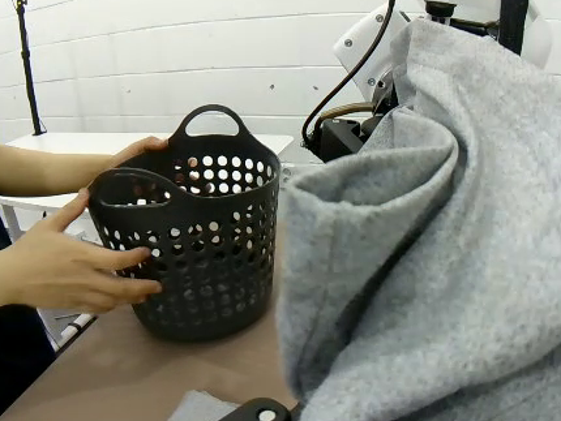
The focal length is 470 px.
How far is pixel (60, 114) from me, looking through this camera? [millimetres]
2109 millimetres

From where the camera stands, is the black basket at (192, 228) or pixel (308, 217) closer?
Pixel (308, 217)

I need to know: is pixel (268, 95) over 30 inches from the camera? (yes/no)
Yes

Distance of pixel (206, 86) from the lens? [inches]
70.4 inches

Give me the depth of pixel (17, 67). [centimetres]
208.6 centimetres

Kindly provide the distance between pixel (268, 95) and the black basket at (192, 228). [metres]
1.299 metres

